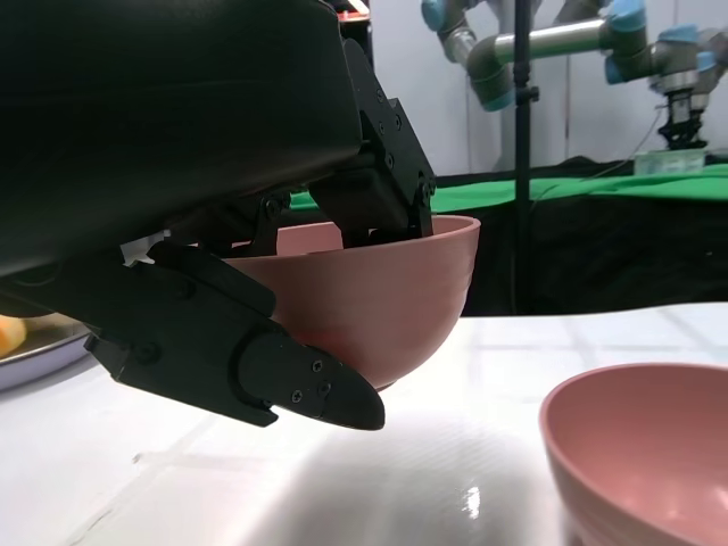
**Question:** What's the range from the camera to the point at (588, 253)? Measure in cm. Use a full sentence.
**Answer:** Measured from the camera, the point at (588, 253) is 74.6 cm away.

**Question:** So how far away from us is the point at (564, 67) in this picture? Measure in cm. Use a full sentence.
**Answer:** In camera coordinates, the point at (564, 67) has a depth of 183.1 cm.

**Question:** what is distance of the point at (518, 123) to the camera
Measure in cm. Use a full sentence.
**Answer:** In this image, the depth of the point at (518, 123) is roughly 73.2 cm.

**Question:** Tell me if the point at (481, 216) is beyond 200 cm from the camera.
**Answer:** No

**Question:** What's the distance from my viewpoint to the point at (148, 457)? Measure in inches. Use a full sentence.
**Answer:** Measured from the camera, the point at (148, 457) is 9.4 in away.

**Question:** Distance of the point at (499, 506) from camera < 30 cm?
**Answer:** Yes

